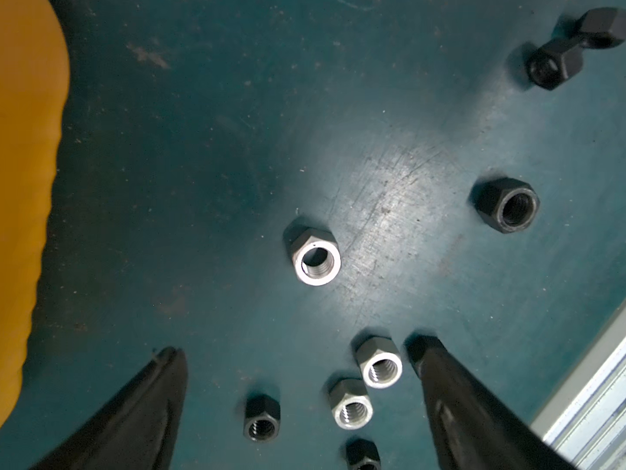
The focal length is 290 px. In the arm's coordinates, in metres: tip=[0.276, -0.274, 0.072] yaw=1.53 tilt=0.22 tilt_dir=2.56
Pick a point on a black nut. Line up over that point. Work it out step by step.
Black nut: at (262, 419)
Where the gripper would land: (291, 268)
Offset right in the image ≈ -0.019 m
Offset up in the image ≈ -0.084 m
Image right, in the arm's axes = (cos(yaw), sin(yaw)) = (cos(1.53), sin(1.53)) = (0.041, 0.999)
Image up, in the arm's axes = (-sin(yaw), cos(yaw)) = (-0.999, 0.041)
Move = offset right * image right + offset up * image up = -0.019 * (0.041, 0.999) + (-0.084) * (-0.999, 0.041) = (0.083, -0.022) m
Target = tip + move = (0.276, -0.274) + (0.083, -0.022) = (0.359, -0.296) m
Distance to move = sqrt(0.083^2 + (-0.022)^2) = 0.086 m
Lined up already (within 0.02 m)? 0.086 >= 0.02, so no
